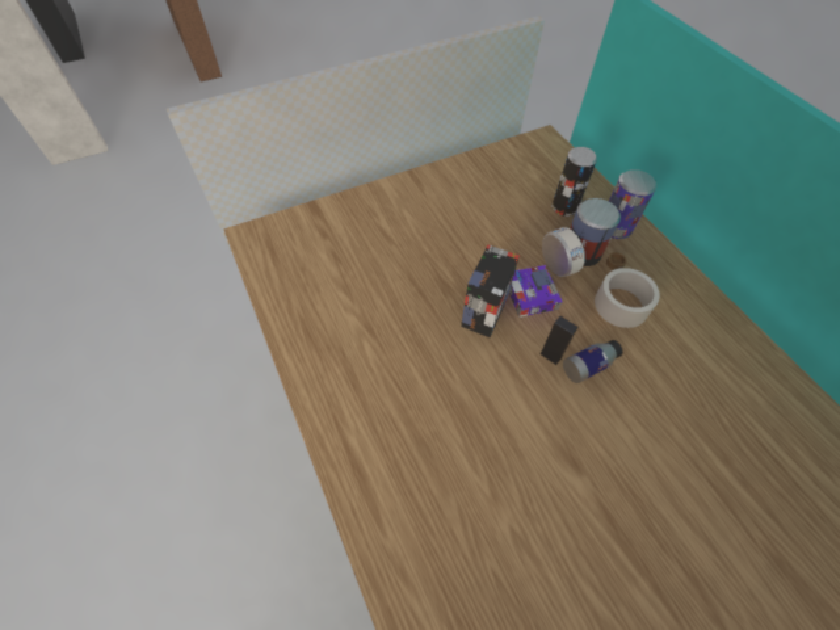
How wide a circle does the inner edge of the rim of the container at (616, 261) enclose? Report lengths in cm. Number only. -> 2.6
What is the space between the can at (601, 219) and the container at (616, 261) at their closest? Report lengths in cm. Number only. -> 1.1
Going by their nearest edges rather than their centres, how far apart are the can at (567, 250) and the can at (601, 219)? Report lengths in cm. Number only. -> 0.8
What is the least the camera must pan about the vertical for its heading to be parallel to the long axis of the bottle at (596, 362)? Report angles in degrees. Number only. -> 60
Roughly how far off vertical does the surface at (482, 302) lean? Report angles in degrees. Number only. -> 0
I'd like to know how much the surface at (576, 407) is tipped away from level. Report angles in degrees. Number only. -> 0
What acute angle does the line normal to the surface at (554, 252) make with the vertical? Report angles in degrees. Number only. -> 90
